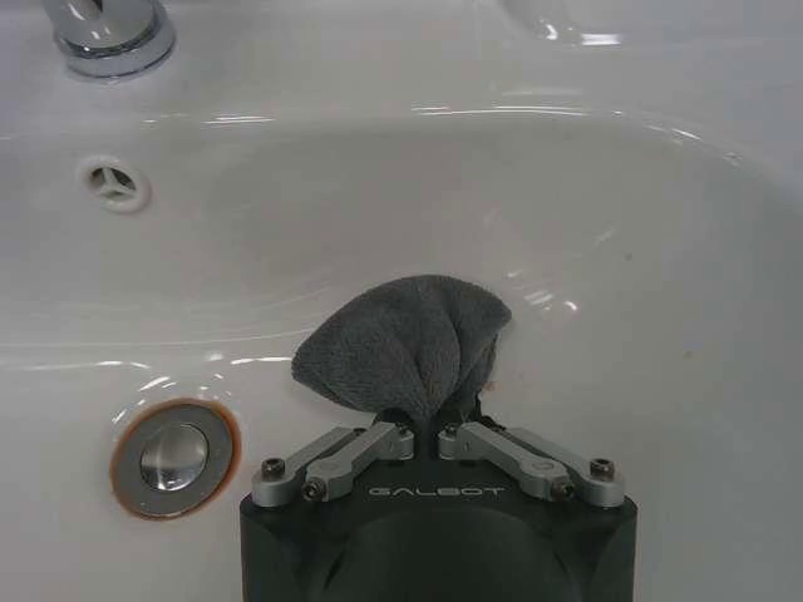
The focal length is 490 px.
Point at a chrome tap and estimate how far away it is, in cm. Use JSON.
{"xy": [109, 38], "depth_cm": 20.8}
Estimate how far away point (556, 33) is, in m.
0.222
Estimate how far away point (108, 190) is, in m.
0.215
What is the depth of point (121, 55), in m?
0.212
